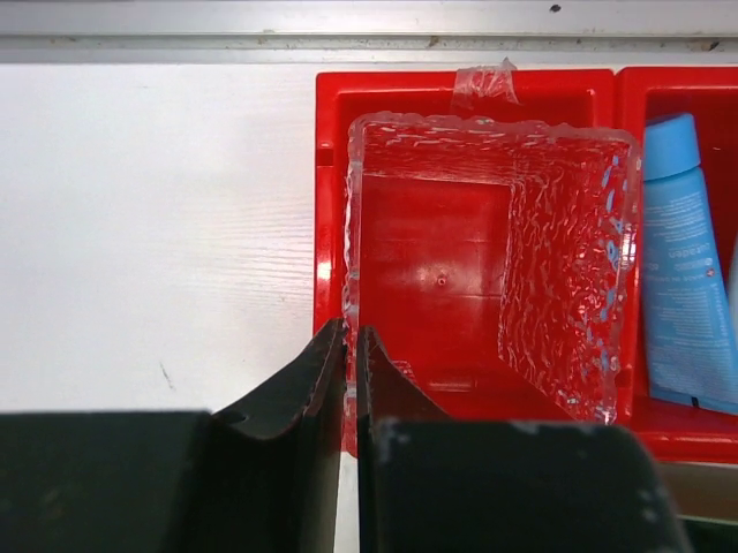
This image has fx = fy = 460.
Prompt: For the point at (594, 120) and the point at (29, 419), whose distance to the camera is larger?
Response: The point at (594, 120), it's more distant.

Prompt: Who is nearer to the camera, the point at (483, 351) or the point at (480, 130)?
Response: Going with the point at (480, 130).

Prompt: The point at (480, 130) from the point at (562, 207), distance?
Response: 2.4in or so.

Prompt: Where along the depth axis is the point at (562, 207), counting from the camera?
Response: Roughly 7.7in from the viewpoint.

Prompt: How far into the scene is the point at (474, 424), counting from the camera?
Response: The point at (474, 424) sits about 1.3in away.

